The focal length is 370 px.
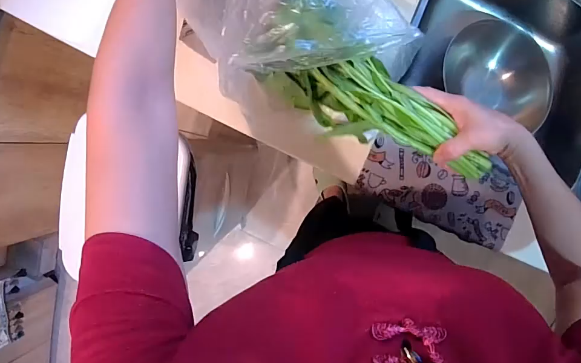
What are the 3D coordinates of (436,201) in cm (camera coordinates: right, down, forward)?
(21.1, 3.3, 51.1)

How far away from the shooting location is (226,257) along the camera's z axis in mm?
1385

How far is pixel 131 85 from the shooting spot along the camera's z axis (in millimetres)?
264

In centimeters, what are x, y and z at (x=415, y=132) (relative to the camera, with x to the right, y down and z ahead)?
(14.0, -5.2, 39.8)

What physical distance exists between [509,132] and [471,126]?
0.152 feet

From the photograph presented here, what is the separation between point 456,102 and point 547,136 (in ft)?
1.23

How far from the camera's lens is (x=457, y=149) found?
0.38 metres

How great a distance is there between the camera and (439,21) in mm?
667

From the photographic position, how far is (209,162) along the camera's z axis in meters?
1.40

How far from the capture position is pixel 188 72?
1.701 ft

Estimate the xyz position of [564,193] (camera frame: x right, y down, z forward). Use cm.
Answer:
(29.9, 2.4, 32.8)

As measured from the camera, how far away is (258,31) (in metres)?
0.32

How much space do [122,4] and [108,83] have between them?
0.09 metres

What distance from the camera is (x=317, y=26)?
0.32 metres

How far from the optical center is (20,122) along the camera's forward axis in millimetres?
857
